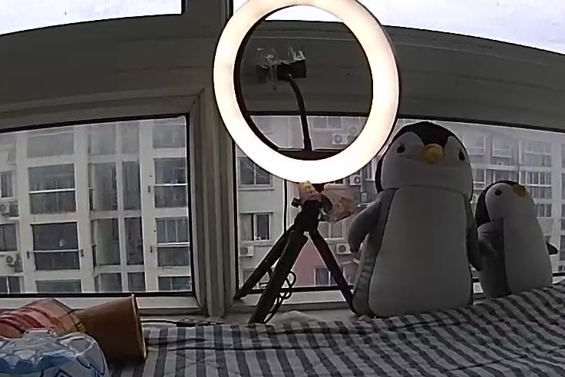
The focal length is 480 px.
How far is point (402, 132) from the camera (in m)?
0.65
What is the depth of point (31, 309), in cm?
40.9
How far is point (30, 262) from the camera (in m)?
0.74
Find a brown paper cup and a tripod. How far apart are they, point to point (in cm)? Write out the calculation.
Brown paper cup: at (111, 323), depth ≈ 46.9 cm
Tripod: at (299, 226), depth ≈ 61.4 cm
Difference across the image ≈ 23.4 cm
Depth difference = 61.4 - 46.9 = 14.5 cm
Distance = sqrt(difference across the image^2 + depth difference^2) = sqrt(23.4^2 + 14.5^2) = 27.5 cm
